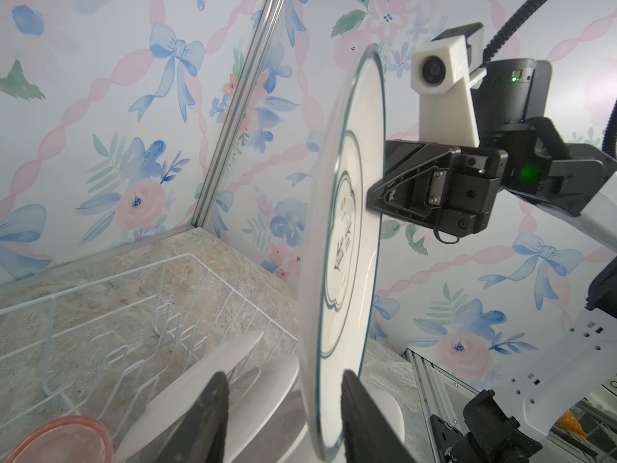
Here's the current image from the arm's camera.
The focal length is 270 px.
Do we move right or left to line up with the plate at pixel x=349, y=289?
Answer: That's right.
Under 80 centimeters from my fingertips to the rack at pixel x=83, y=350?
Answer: Yep
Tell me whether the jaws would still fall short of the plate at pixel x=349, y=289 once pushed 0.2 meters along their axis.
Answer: Nope
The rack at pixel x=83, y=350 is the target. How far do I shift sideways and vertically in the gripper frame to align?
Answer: Move 26.8 centimeters left and 20.6 centimeters down.
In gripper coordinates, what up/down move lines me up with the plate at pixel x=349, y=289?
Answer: It's 2.7 centimeters down.
